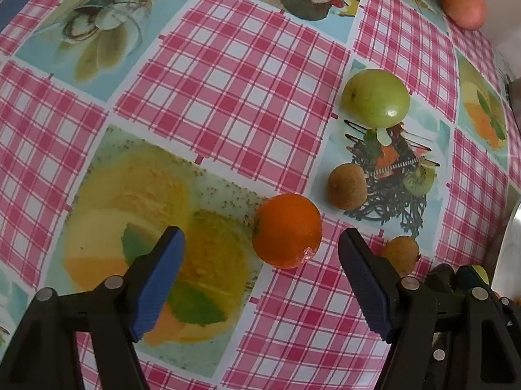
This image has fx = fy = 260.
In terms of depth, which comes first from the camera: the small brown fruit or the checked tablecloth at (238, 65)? small brown fruit
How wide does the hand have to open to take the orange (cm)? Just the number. 3.2
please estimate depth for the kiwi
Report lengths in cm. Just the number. 13.5
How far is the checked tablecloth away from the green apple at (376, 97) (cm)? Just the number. 8.8
